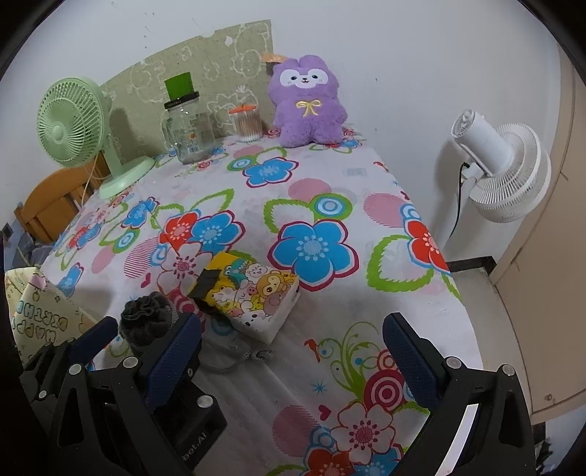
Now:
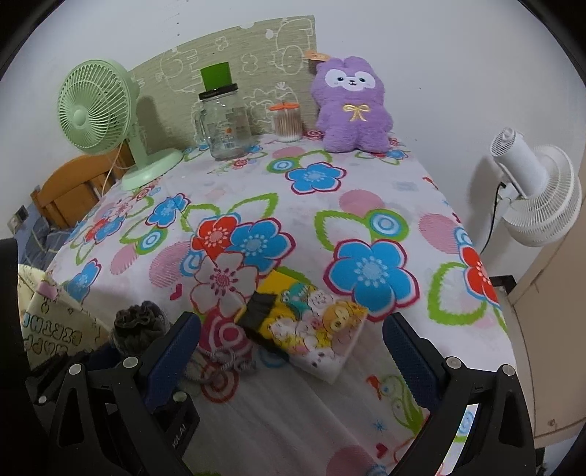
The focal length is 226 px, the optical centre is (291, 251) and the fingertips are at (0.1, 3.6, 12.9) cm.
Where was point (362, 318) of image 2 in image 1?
[292, 284]
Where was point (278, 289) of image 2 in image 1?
[223, 265]
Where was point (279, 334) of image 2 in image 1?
[220, 301]
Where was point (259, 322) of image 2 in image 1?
[206, 293]
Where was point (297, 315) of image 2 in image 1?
[237, 284]
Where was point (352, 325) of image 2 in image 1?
[282, 290]
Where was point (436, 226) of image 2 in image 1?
[382, 204]
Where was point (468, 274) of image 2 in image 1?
[413, 245]
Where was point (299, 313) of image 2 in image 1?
[237, 283]
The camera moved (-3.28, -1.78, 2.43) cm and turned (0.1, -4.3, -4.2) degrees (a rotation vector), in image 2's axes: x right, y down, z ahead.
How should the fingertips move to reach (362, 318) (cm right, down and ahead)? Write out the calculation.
Same point in image 1: (292, 284)
Lens distortion: too large to triangulate
Depth ≈ 12.8 cm
Right of the camera ≈ 4.3 cm
Down from the camera ≈ 4.1 cm
Offset = (right, down, depth) − fingertips = (4.3, 4.1, 12.8) − (0.1, 3.6, 12.9) = (4.2, 0.5, -0.1) cm
Between the fingers? maybe
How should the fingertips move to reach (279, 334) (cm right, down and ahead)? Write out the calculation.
Same point in image 1: (220, 301)
Lens distortion: too large to triangulate
Depth ≈ 12.7 cm
Right of the camera ≈ -0.7 cm
Down from the camera ≈ 4.9 cm
Offset = (right, down, depth) − fingertips = (-0.7, 4.9, 12.7) − (0.1, 3.6, 12.9) = (-0.8, 1.3, -0.2) cm
Between the fingers? maybe
